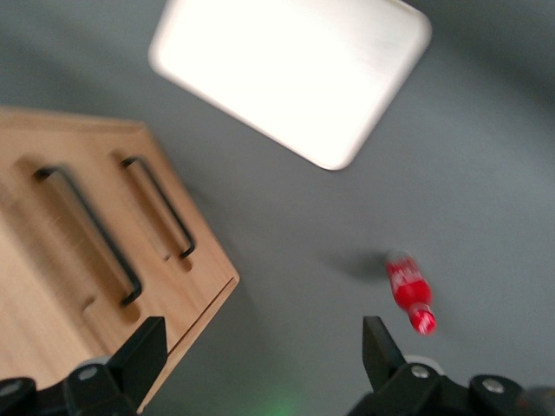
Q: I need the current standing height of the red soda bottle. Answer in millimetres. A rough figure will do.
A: 172
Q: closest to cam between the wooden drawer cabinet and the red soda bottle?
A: wooden drawer cabinet
